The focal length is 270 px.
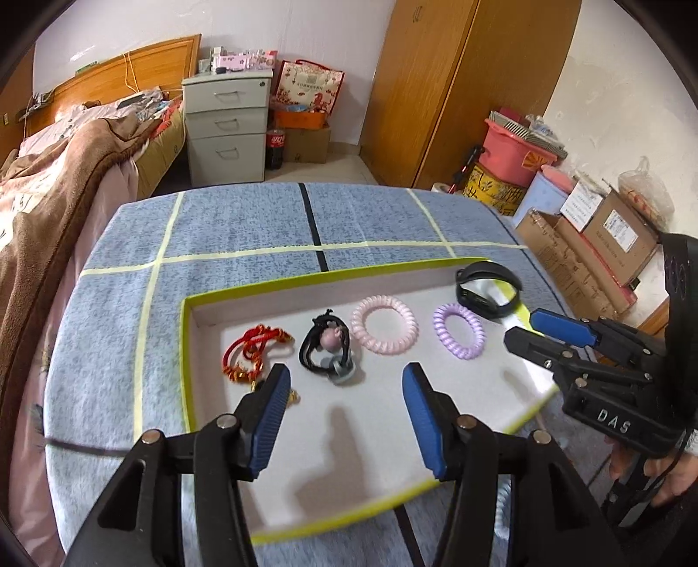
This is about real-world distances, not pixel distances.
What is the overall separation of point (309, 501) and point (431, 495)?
0.078 metres

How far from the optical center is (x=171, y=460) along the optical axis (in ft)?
0.198

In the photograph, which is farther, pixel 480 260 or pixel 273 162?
pixel 273 162

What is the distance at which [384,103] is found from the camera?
3.751 feet

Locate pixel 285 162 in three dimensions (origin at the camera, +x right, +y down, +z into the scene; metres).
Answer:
(-0.344, -0.802, 1.392)

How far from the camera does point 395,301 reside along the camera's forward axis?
0.218 meters

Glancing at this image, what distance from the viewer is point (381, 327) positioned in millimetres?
208

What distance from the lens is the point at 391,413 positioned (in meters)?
0.167

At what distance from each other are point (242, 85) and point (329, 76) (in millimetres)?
545

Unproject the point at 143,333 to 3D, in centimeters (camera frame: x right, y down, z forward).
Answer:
(-15.4, 2.5, 16.1)

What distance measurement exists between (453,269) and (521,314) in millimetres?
82

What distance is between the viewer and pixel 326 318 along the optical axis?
7.36 inches

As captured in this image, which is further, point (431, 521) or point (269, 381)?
point (431, 521)

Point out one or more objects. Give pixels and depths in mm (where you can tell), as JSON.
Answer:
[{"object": "purple coil hair tie", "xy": [458, 331]}, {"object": "pink coil hair tie", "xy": [383, 319]}, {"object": "pink bead", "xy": [330, 336], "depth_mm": 177}, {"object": "table", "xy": [244, 227], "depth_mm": 252}, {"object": "black wristband", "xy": [488, 290], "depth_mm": 252}, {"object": "red cord bracelet", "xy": [252, 350]}]

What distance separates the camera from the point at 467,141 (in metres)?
0.868

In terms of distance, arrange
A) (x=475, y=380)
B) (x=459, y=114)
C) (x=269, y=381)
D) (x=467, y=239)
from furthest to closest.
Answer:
1. (x=459, y=114)
2. (x=467, y=239)
3. (x=475, y=380)
4. (x=269, y=381)

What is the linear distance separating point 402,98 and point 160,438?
1.374 metres

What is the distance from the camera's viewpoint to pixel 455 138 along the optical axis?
0.860 meters
